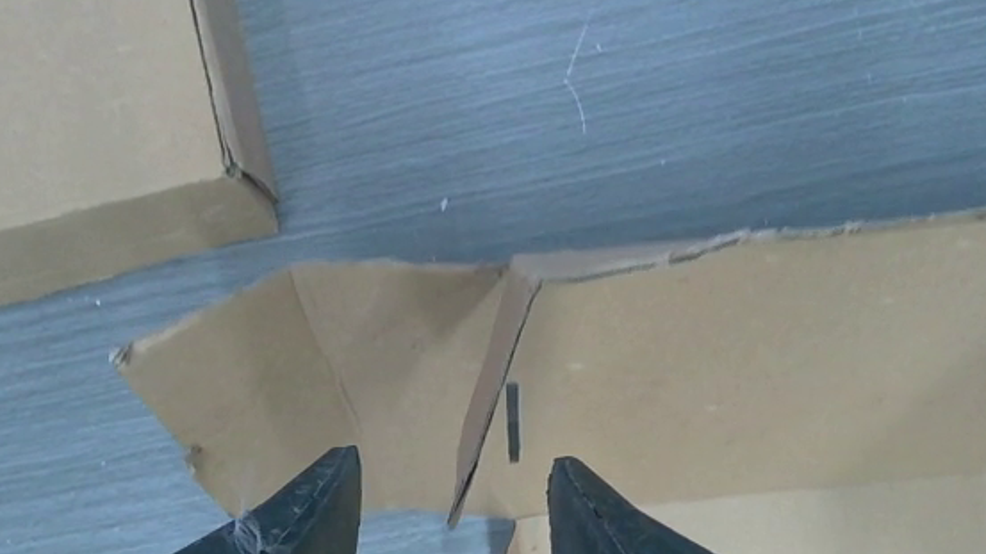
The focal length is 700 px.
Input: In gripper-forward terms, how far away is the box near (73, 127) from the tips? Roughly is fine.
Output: About 19 cm, forward only.
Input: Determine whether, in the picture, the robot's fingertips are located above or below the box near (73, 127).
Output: The robot's fingertips appear below the box near (73, 127) in the picture.
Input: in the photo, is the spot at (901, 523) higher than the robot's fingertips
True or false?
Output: False.
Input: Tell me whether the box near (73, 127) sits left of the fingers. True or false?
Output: True.
